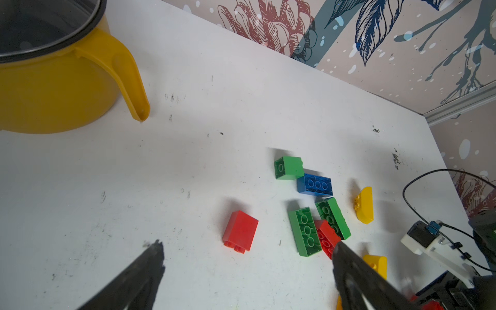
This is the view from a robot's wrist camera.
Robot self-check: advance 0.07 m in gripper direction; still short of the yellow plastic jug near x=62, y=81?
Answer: Yep
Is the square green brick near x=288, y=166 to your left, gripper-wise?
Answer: Nope
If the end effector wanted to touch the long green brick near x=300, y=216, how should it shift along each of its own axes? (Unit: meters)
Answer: 0.087 m to the right, 0.128 m down, 0.145 m forward
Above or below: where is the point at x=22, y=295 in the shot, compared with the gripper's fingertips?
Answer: Below
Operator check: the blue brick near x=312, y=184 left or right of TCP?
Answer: Right
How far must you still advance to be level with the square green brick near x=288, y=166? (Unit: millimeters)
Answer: About 190 mm
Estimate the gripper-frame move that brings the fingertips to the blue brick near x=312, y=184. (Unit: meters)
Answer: 0.120 m to the right, 0.105 m down, 0.194 m forward
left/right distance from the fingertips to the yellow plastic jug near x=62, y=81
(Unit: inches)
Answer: 6.5 in to the left
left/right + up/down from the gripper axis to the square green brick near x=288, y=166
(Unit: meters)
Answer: 0.070 m to the right, 0.066 m down
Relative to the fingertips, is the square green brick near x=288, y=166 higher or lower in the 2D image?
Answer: Higher
